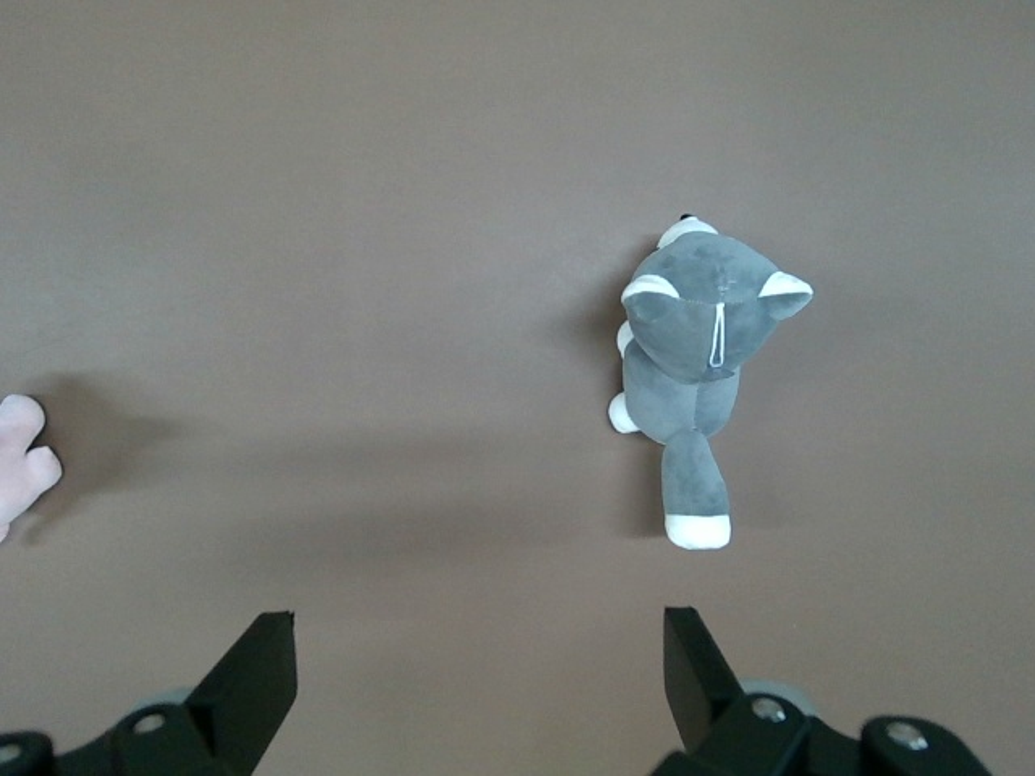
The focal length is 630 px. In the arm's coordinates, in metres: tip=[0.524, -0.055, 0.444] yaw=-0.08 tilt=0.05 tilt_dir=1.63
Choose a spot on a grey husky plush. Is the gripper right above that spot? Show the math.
Grey husky plush: pixel (699, 364)
Going straight down, the gripper lands at: (509, 419)
Offset right in the image: about 0.148 m
Offset up in the image: about 0.056 m
Image right, in the arm's axes = (cos(yaw), sin(yaw)) = (cos(-0.08), sin(-0.08)) = (0.997, -0.080)
Image up, in the arm's axes = (-sin(yaw), cos(yaw)) = (0.080, 0.997)
Move = offset right * image right + offset up * image up = 0.148 * (0.997, -0.080) + 0.056 * (0.080, 0.997) = (0.152, 0.044) m
New position = tip + move = (0.524, -0.055) + (0.152, 0.044) = (0.676, -0.011) m
Distance to move = sqrt(0.152^2 + 0.044^2) = 0.158 m
Lined up (within 0.02 m)? 0.158 >= 0.02, so no
